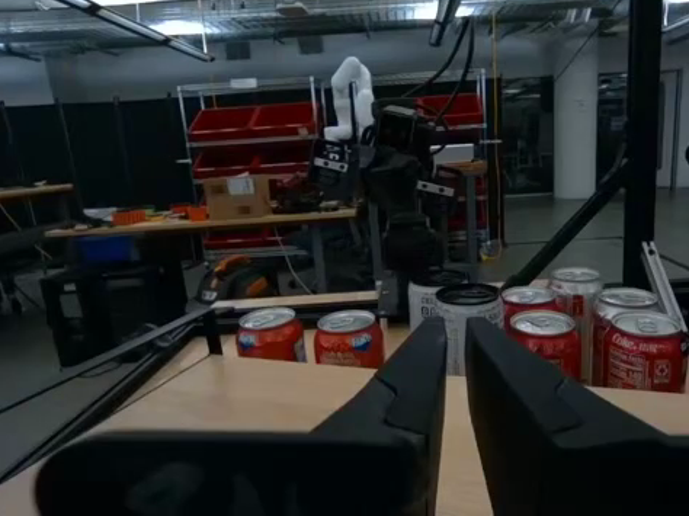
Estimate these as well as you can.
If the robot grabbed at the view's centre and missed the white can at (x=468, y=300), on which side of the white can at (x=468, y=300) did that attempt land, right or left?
left
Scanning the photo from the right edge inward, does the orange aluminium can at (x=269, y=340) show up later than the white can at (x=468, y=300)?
yes
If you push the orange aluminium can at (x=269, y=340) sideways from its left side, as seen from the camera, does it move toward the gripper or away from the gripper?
toward the gripper
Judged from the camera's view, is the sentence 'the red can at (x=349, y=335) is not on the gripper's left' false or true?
false
